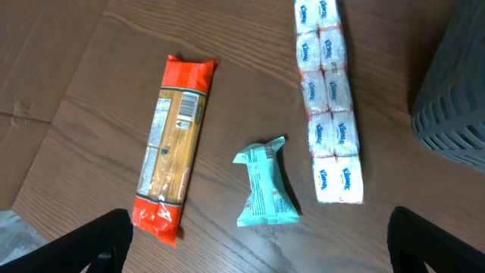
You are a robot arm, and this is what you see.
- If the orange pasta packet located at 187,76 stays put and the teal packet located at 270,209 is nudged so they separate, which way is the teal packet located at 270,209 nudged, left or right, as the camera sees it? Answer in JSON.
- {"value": "right"}
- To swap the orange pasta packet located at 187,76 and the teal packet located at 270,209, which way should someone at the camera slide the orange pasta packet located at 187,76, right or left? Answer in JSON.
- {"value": "right"}
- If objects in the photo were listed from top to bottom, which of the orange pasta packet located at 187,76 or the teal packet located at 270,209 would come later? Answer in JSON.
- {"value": "the teal packet"}
